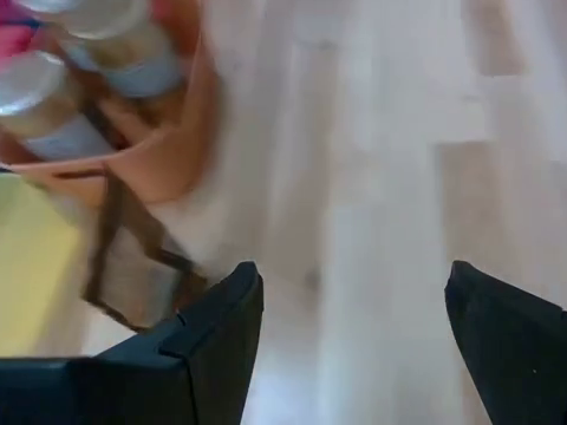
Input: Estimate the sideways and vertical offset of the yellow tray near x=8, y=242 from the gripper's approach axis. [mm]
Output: Move 283 millimetres left and 80 millimetres down.
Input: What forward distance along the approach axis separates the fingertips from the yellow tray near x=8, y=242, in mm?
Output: About 207 millimetres, forward only.
